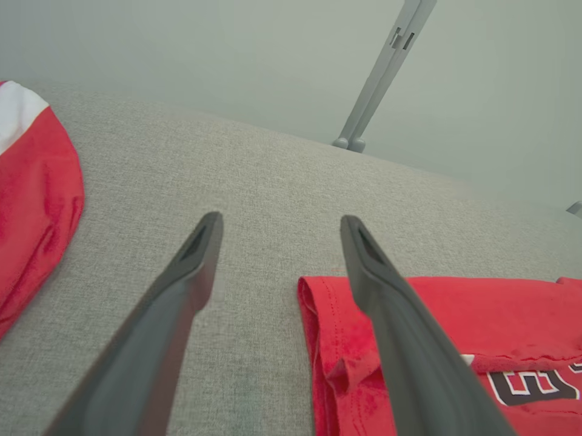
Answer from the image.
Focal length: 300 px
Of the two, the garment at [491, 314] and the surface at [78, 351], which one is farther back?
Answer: the garment at [491, 314]
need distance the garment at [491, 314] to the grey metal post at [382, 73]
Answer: 556 millimeters
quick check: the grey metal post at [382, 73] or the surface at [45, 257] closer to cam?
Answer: the surface at [45, 257]
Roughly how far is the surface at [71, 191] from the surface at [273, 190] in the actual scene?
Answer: 162 millimeters
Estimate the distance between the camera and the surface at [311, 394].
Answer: 172 millimeters
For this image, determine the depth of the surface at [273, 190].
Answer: 282 millimeters
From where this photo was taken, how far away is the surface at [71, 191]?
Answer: 195 millimeters
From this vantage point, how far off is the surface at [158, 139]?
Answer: 283 millimeters
